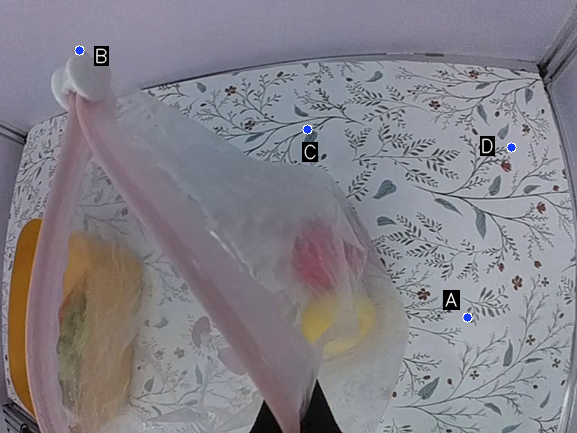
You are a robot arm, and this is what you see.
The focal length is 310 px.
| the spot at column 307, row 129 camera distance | 39.9 cm |
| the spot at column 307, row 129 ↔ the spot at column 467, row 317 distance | 31.3 cm |
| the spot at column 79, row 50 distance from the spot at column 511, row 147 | 66.6 cm |
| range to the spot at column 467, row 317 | 31.0 cm |
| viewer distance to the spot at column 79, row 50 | 36.9 cm |
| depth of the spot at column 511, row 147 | 33.3 cm |
